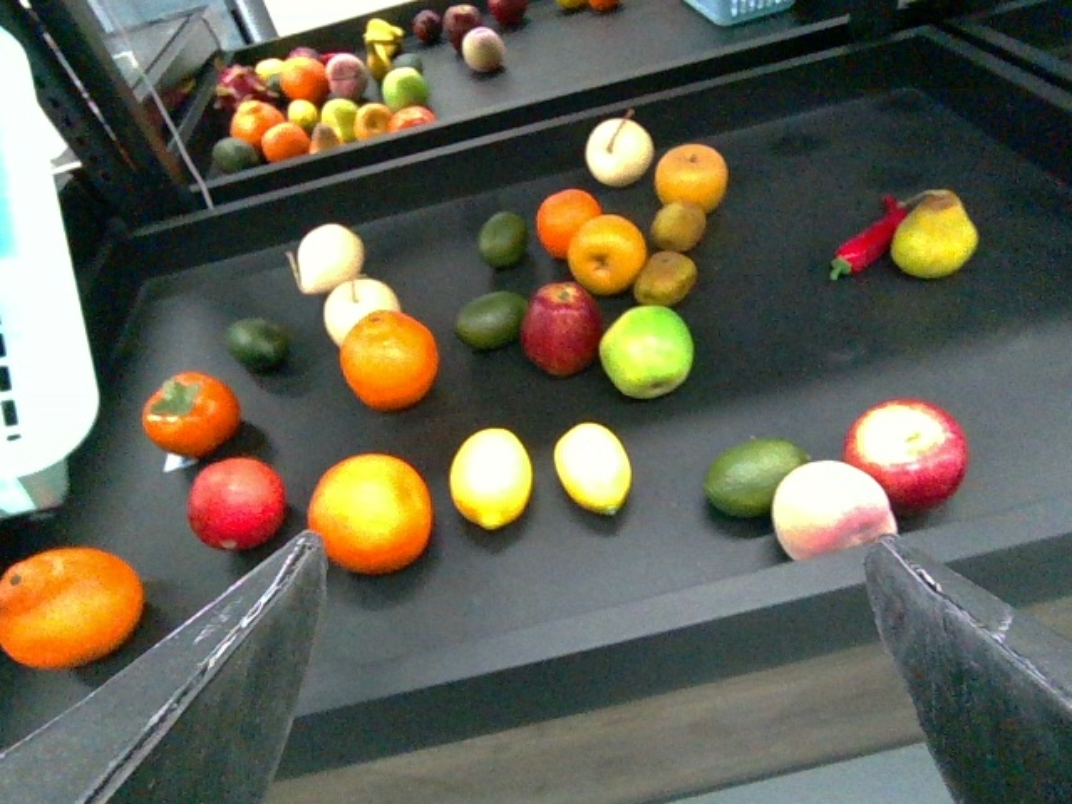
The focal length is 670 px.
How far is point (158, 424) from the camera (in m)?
0.651
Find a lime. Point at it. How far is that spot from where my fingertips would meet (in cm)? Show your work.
Where the fingertips would meet: pixel (588, 559), depth: about 10.0 cm
Lime: pixel (754, 478), depth: about 50.1 cm
Forward = object depth - fingertip depth = 50.1 - 10.0 = 40.1 cm
Right of the fingertips: about 15.6 cm
Down from the fingertips: about 2.9 cm
Total distance = sqrt(forward^2 + right^2 + down^2) = sqrt(40.1^2 + 15.6^2 + 2.9^2) = 43.1 cm
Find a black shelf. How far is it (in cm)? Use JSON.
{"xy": [804, 320], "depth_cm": 66.4}
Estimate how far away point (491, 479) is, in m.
0.541
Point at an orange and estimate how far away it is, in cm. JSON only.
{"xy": [371, 515], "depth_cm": 51.2}
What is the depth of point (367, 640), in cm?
51.6
